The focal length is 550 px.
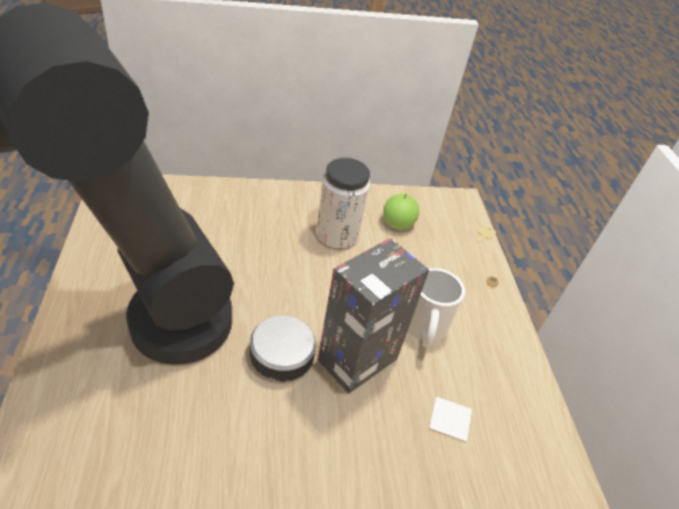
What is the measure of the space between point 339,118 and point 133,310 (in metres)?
0.686

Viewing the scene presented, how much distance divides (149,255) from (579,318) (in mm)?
996

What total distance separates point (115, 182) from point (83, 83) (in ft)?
0.356

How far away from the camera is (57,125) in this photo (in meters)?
0.402

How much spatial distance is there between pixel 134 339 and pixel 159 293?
0.414ft

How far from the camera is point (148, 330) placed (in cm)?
67.4

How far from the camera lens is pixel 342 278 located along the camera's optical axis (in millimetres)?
589

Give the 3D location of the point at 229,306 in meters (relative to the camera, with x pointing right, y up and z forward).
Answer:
(-0.146, -0.069, 0.719)

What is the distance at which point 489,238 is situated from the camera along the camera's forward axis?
93.7cm

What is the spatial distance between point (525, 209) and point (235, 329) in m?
1.744

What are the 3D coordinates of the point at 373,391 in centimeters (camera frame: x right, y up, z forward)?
(4.3, -17.5, 69.6)

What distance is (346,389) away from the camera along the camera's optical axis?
688 mm

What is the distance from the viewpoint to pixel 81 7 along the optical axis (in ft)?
6.543

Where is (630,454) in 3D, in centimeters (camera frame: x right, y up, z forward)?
(54.7, -37.6, 105.4)

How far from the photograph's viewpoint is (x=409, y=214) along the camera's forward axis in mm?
889

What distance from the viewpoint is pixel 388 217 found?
900mm

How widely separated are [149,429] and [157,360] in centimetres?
9.0

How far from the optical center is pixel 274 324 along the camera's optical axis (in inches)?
27.84
